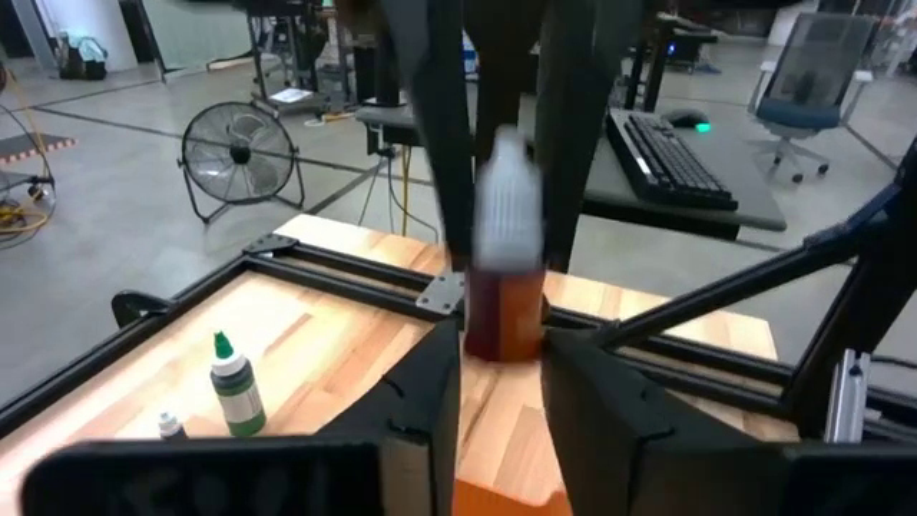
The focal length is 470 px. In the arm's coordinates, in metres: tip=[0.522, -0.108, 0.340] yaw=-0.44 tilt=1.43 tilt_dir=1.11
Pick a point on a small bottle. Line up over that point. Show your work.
Small bottle: at (505, 273)
Spot straight below the gripper: (505, 342)
Offset right in the picture ≈ -0.003 m
Offset up in the picture ≈ -0.005 m (measured parallel to the ground, though from here the point appears above the landing spot)
Picture right, in the arm's axes = (cos(yaw), sin(yaw)) = (cos(-0.44), sin(-0.44)) = (0.905, -0.426)
Picture up, in the arm's axes = (-sin(yaw), cos(yaw)) = (0.426, 0.905)
Move = offset right · picture right + offset up · picture up = -0.003 · (0.905, -0.426) + (-0.005) · (0.426, 0.905) = (-0.005, -0.003) m
New position = tip + move = (0.522, -0.108) + (-0.005, -0.003) = (0.517, -0.111) m
Distance to move = √((-0.005)² + (-0.003)²) = 0.006 m
Lined up to begin with (within 0.02 m)? 0.006 < 0.02, so yes
